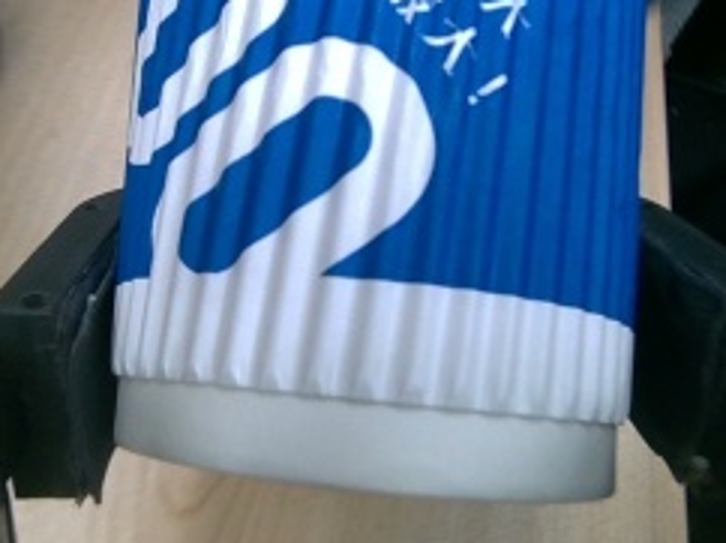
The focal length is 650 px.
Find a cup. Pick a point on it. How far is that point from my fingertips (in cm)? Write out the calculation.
Where the fingertips would meet: at (354, 229), depth ≈ 11.2 cm
Cup: at (376, 328), depth ≈ 5.8 cm
Forward = object depth − fingertip depth = 5.8 − 11.2 = -5.4 cm
Right of the fingertips ≈ -0.3 cm
Down from the fingertips ≈ 0.6 cm
Straight-line distance = √(forward² + right² + down²) = √((-5.4)² + (-0.3)² + 0.6²) = 5.4 cm
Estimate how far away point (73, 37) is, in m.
0.20
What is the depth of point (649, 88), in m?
0.22
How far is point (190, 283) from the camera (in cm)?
6.3
